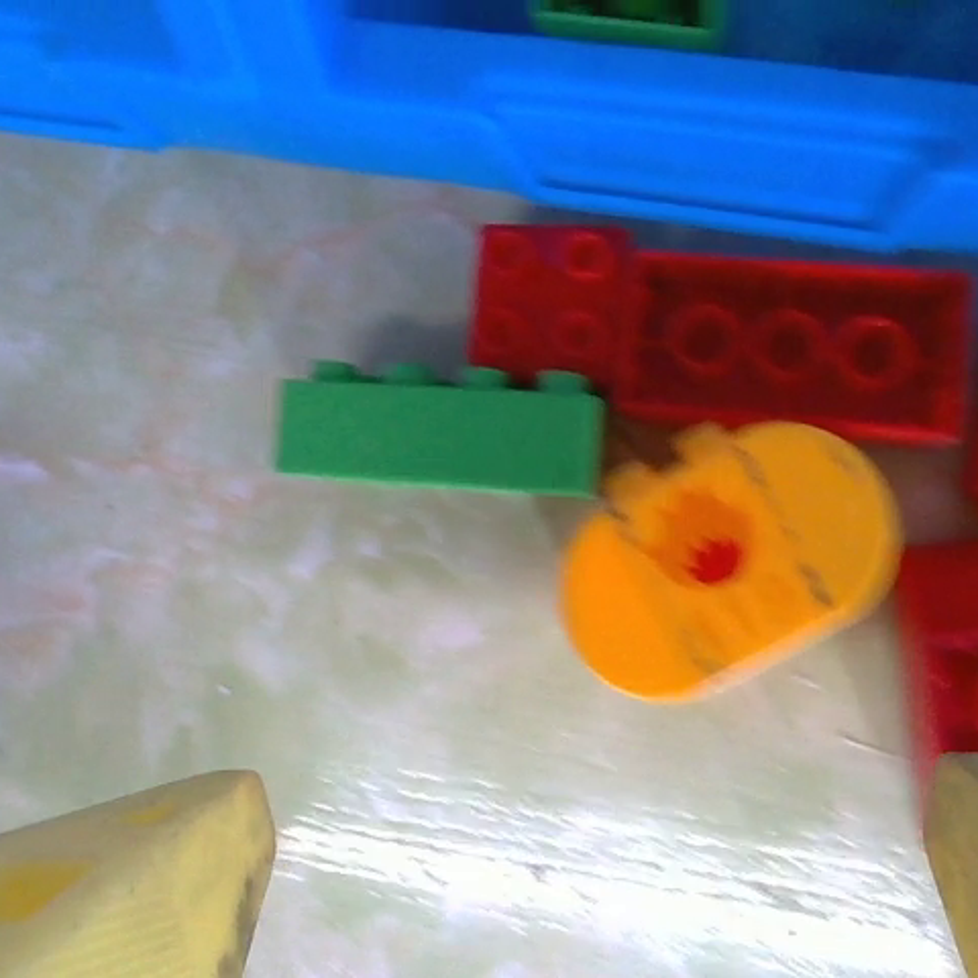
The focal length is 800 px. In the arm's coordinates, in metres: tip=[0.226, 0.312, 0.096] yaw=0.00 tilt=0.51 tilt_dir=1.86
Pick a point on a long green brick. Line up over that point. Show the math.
Long green brick: pixel (406, 428)
Spot straight below the gripper: (641, 703)
Gap right in the picture ≈ -0.044 m
Gap up in the picture ≈ 0.053 m
Picture right, in the arm's axes = (cos(yaw), sin(yaw)) = (cos(0.00), sin(0.00)) = (1.000, 0.000)
Picture up, in the arm's axes = (-sin(yaw), cos(yaw)) = (0.000, 1.000)
Move = gap right * picture right + gap up * picture up = -0.044 * (1.000, 0.000) + 0.053 * (0.000, 1.000) = (-0.044, 0.053) m
Goal = tip + move = (0.226, 0.312) + (-0.044, 0.053) = (0.182, 0.365) m
Distance to move = sqrt((-0.044)^2 + 0.053^2) = 0.069 m
Already lined up (within 0.02 m)? 0.069 >= 0.02, so no
